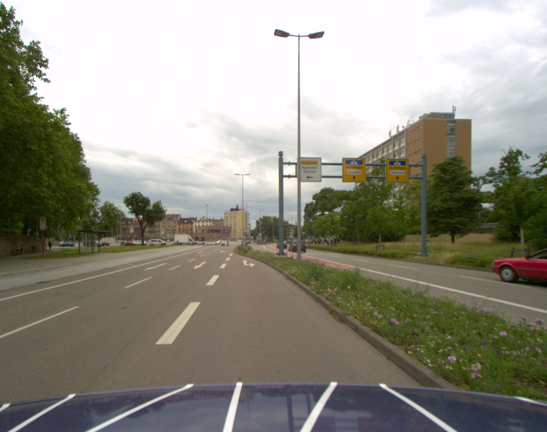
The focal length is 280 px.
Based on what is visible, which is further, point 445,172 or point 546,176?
point 445,172

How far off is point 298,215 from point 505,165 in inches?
1294

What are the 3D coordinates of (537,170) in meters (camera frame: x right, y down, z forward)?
(25.91, -4.31, 31.99)

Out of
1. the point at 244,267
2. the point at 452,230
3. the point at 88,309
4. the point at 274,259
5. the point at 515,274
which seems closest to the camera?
the point at 88,309

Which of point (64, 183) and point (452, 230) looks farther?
point (452, 230)

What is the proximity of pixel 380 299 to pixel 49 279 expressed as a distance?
49.3 ft

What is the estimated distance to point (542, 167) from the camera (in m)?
30.9

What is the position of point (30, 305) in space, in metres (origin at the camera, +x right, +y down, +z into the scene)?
(-7.10, 2.58, 7.09)

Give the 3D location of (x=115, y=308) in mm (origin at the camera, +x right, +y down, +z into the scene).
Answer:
(-4209, 2444, 6714)

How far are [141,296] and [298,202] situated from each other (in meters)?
9.17

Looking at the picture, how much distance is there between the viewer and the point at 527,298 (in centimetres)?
865

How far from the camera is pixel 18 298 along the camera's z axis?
804 centimetres

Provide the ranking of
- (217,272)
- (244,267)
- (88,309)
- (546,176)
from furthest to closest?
1. (546,176)
2. (244,267)
3. (217,272)
4. (88,309)

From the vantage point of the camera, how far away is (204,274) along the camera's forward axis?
13.9 m

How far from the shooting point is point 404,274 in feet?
45.3

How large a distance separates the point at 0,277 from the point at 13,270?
6.91 feet

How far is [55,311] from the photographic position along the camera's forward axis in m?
6.47

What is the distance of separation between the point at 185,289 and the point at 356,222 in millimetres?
48289

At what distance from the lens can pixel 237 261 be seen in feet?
69.6

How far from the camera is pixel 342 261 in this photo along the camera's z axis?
21.6 m

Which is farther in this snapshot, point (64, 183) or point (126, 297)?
point (64, 183)

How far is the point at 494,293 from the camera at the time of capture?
943 centimetres

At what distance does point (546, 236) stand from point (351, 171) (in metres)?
14.7
